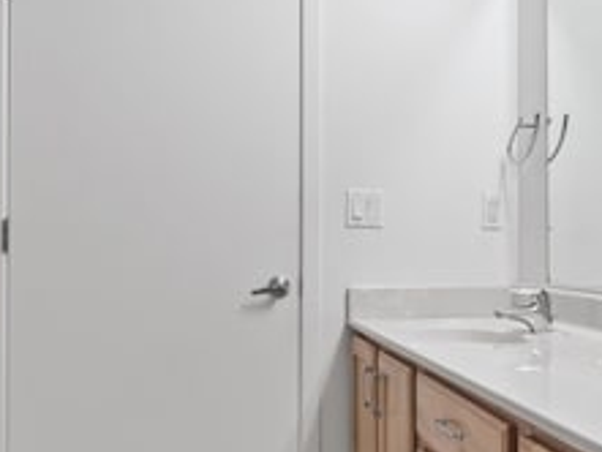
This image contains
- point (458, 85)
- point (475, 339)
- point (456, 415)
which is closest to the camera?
point (456, 415)

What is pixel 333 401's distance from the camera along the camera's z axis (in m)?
2.25

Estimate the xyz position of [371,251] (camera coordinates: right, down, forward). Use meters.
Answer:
(0.21, 0.08, 2.28)

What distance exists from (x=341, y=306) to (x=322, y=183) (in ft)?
1.19

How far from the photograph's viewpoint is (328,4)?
2.28m

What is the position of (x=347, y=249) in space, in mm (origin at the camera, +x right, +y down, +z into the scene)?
(138, 71, 2266)

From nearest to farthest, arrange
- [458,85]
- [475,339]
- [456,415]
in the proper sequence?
1. [456,415]
2. [475,339]
3. [458,85]

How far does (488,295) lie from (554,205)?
34 centimetres

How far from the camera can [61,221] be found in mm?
2149

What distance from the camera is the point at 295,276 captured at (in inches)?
87.8

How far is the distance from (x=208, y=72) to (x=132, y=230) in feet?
1.63

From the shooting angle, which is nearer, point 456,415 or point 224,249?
point 456,415

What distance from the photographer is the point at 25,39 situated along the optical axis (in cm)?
215

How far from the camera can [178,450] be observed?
2173 mm

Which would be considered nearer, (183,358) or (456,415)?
(456,415)

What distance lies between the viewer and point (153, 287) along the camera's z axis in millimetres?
2181

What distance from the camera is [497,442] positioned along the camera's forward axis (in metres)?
1.15

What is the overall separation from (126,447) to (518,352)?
116 cm

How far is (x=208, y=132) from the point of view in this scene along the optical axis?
2214mm

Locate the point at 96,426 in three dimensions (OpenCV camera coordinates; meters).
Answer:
(-0.57, 0.56, 2.15)

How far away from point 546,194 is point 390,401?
795 mm

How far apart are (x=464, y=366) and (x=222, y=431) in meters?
1.04
